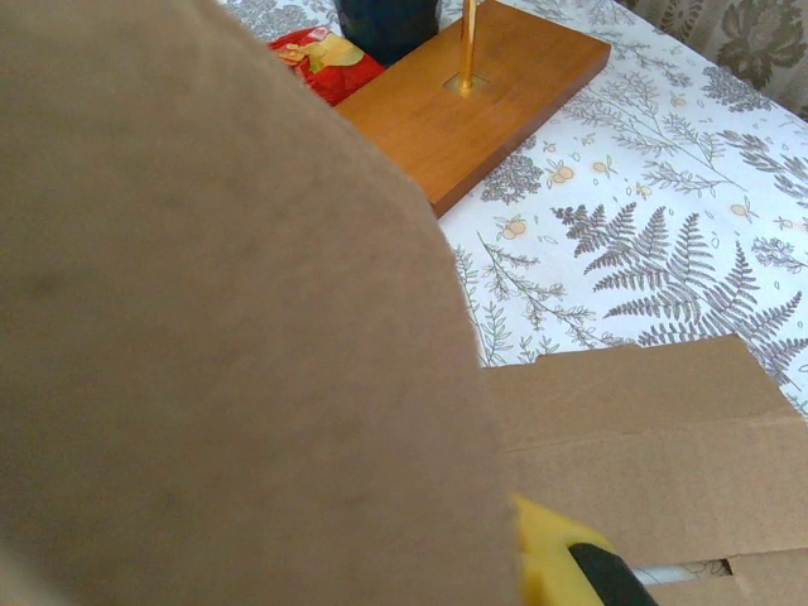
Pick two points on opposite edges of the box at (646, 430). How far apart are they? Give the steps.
Real size: about 10.4 cm
Opposite edges: (646, 350), (646, 566)
Apparent size = 566 - 350 = 216 px
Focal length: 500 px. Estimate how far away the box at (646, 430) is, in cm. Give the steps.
Distance from the camera = focal length * real size / apparent size = 500 * 10.4 / 216 = 24.1 cm
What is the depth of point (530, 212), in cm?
31.9
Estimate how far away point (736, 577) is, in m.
0.199
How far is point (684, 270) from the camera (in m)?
0.288
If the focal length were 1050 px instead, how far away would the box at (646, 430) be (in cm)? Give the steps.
Distance from the camera = focal length * real size / apparent size = 1050 * 10.4 / 216 = 50.6 cm
